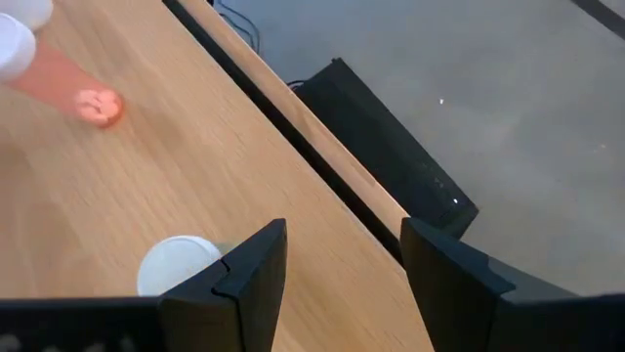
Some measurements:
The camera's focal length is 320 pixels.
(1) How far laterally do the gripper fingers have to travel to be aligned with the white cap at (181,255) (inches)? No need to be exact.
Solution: 2 in to the left
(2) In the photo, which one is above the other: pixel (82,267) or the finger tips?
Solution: the finger tips
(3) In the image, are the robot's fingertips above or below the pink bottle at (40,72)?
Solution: below
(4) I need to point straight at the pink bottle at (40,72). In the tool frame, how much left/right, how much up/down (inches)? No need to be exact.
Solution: 5 in to the left; 2 in up
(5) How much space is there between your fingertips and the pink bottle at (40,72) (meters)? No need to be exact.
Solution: 0.15 m
